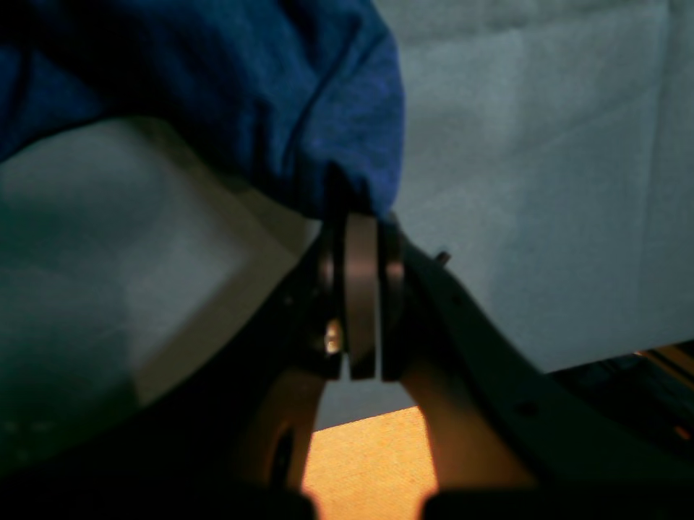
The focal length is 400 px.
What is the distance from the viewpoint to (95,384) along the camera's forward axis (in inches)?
6.38

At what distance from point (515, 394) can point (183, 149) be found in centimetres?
13.3

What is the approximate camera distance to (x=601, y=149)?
0.552 ft

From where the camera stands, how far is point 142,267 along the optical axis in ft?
0.499

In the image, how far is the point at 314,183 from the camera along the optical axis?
0.115 metres

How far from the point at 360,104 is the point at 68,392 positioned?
156mm

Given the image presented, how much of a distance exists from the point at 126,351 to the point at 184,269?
0.135 ft

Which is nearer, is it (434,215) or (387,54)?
(387,54)

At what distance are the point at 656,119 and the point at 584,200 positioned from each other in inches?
1.85

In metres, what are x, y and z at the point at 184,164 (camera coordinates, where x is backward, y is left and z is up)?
(-0.145, 0.058, 0.034)

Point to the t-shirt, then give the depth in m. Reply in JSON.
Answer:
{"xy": [233, 87], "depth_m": 0.116}

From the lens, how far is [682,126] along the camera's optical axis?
0.172m

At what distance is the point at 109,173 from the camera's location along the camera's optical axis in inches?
5.56

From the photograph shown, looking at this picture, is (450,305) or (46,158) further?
(46,158)

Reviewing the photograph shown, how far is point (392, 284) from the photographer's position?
0.297 ft

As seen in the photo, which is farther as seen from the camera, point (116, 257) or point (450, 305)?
point (116, 257)

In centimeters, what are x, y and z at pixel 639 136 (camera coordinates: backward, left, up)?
(-17.0, -13.2, 5.6)

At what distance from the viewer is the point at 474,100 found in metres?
0.152
